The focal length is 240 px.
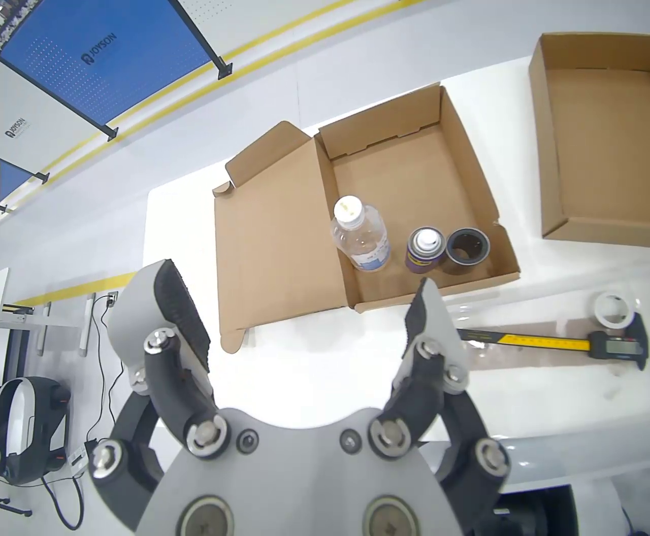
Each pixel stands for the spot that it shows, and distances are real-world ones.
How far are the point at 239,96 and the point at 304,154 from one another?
1889mm

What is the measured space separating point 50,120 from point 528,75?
12.382ft

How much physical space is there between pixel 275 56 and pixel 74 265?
252.4 centimetres

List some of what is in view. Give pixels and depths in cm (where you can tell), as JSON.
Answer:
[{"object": "black ring", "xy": [467, 246]}, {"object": "clear bottle", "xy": [362, 236]}, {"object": "purple can", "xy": [425, 248], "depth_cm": 29.2}]

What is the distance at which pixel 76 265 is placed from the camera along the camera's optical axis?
6.955 ft

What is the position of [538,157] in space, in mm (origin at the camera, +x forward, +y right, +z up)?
(352, 358, 176)

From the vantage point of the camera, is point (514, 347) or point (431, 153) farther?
point (431, 153)

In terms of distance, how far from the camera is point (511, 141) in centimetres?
37.4

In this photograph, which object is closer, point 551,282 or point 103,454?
point 103,454

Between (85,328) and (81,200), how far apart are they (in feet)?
4.73

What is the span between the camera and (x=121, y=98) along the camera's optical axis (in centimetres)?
213.8

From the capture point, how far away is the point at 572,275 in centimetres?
31.3

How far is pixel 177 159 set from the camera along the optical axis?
6.325ft

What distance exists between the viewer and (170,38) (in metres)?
1.71

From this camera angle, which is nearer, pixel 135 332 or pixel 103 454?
pixel 103 454

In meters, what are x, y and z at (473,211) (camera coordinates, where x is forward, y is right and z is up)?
(0.370, 0.258, 0.092)

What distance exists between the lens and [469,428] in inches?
2.93

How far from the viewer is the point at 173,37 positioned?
5.598ft
